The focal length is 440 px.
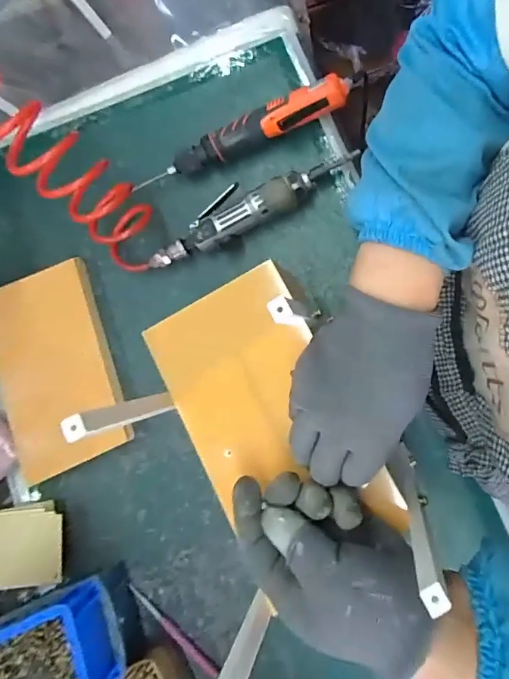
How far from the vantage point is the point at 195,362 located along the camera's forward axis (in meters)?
0.377

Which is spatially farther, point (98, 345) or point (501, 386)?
point (98, 345)

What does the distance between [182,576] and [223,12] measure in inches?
27.14

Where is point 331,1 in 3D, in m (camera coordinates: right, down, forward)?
(0.164, -0.750, 0.837)

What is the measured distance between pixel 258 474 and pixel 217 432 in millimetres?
44

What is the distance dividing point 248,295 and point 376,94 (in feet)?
3.454

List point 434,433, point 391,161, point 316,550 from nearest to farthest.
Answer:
point 391,161
point 316,550
point 434,433

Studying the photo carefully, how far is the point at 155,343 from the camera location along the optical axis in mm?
379

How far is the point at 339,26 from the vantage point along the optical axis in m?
0.886

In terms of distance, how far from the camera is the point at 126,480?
58.7 cm

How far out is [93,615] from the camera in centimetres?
52.4

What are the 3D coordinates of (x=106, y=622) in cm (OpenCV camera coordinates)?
(-13.0, 25.9, 53.4)

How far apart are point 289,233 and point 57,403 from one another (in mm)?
332

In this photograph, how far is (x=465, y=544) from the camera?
1.602 ft

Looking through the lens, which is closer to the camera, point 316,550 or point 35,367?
point 316,550

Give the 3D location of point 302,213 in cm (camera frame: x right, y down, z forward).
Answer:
(6.3, -16.3, 53.2)

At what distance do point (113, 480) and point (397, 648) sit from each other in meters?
0.400

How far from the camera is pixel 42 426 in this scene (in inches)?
23.26

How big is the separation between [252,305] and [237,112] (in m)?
0.331

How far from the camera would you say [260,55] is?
0.527m

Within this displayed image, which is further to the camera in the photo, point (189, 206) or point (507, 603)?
point (189, 206)

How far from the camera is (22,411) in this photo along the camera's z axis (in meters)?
0.605

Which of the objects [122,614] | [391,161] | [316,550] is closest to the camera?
[391,161]
